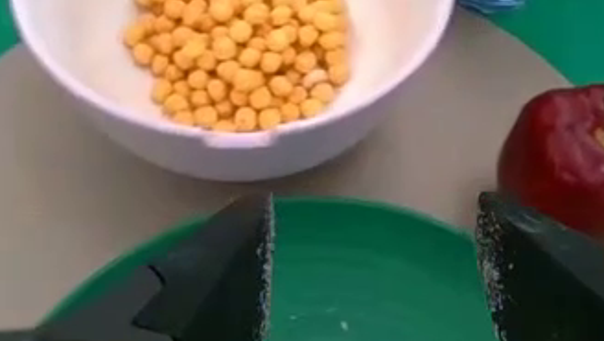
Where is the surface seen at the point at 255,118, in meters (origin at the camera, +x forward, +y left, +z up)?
(0.288, 0.022, 0.025)

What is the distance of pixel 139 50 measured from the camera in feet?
0.985

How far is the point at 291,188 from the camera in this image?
300 millimetres

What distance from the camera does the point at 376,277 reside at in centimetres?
26.4

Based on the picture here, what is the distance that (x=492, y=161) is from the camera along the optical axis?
31.3cm

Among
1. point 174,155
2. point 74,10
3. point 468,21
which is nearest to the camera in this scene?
point 174,155

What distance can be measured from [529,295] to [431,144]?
0.778 ft

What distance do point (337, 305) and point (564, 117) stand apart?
4.83 inches

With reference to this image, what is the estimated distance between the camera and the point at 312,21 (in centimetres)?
30.3

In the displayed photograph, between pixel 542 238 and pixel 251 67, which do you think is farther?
pixel 251 67

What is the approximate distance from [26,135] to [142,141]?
0.118 metres

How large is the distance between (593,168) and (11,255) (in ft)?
0.817

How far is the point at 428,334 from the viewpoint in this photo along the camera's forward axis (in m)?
0.260

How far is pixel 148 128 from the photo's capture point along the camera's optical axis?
20.4cm

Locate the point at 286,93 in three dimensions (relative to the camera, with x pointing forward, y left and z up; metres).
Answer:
(0.292, 0.008, 0.038)

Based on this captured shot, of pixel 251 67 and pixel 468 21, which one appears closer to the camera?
pixel 251 67

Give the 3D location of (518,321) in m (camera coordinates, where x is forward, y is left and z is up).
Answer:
(0.089, -0.032, -0.022)

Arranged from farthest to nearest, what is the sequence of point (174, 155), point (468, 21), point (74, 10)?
point (468, 21), point (74, 10), point (174, 155)

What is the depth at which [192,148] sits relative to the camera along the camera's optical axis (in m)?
0.214

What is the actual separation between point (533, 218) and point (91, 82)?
23.5 centimetres

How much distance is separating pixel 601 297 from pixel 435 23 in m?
0.186

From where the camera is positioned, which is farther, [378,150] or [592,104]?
[378,150]

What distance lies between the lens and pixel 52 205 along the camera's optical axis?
0.944 feet
